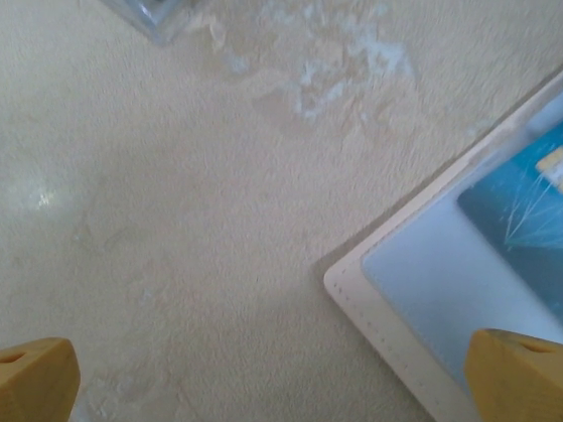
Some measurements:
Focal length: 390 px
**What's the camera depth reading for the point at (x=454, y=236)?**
about 11.8 cm

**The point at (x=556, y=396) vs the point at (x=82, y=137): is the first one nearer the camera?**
yes

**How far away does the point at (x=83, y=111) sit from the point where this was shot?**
about 15.0 cm

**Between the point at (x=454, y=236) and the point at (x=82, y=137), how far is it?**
about 13.7 cm

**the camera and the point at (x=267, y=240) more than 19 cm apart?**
no

